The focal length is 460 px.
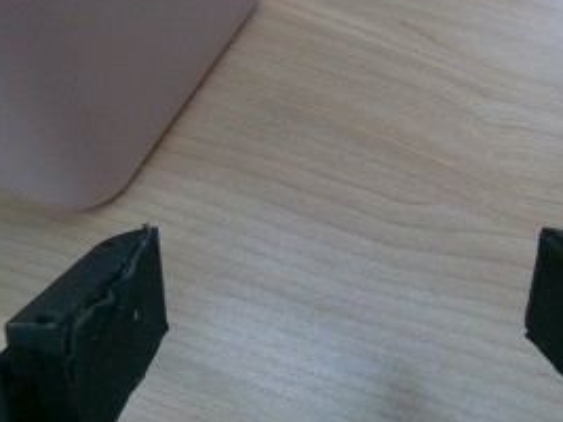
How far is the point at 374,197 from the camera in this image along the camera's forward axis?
0.167 metres

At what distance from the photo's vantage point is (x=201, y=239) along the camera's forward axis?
0.157 m

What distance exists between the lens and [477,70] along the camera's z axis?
203 millimetres

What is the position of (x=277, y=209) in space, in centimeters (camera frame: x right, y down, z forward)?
(-0.1, 0.0, 16.3)

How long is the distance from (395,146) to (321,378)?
0.308 feet

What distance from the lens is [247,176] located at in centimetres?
17.0

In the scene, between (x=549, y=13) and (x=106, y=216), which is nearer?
(x=106, y=216)

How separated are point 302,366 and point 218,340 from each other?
27 mm

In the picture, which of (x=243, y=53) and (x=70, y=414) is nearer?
(x=70, y=414)

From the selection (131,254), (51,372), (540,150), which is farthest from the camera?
(540,150)

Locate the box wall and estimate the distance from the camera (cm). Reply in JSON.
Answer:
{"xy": [49, 72], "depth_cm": 11.5}

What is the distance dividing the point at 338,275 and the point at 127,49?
0.091 metres

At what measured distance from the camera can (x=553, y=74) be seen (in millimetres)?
204

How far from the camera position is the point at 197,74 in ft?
0.603

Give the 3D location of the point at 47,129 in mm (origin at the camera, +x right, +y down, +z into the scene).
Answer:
(-63, -22, 127)

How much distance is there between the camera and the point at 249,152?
0.176 m

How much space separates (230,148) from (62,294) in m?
0.113

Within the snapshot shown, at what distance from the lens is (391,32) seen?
21.4 cm
